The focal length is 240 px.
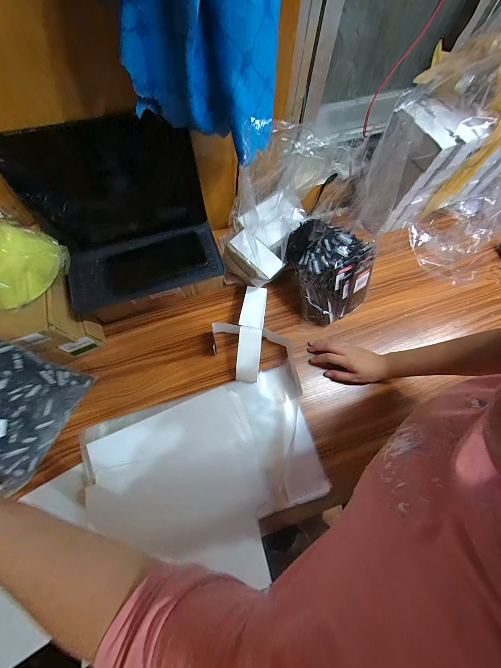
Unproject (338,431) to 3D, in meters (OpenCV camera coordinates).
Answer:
(0.171, 0.189, 0.470)

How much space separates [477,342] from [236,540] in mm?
492

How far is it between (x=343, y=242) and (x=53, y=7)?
0.45 metres

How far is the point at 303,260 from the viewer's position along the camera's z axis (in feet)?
1.51

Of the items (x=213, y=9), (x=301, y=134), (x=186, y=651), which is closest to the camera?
(x=186, y=651)

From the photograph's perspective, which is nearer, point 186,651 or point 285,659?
point 285,659

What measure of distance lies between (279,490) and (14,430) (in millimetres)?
386

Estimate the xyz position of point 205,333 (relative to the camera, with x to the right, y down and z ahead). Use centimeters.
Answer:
(-9.8, 0.0, 52.3)

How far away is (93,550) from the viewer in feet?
0.80

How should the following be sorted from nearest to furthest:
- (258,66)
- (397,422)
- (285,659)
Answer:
1. (285,659)
2. (258,66)
3. (397,422)

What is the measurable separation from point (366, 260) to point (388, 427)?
0.32 m

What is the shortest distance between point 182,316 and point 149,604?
42.7cm

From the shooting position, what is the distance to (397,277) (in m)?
0.59

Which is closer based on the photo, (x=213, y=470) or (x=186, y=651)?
(x=186, y=651)

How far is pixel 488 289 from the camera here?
580 millimetres

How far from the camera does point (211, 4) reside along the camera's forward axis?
0.20 m

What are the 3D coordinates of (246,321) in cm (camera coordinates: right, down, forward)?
(-0.8, -2.7, 51.5)

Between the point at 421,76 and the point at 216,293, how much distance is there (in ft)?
1.68

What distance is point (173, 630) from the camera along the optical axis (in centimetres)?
19.3

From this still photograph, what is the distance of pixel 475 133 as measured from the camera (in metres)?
0.41

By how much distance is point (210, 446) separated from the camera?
43.2 cm

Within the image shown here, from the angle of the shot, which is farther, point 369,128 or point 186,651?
point 369,128

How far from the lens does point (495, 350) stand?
37.2 centimetres
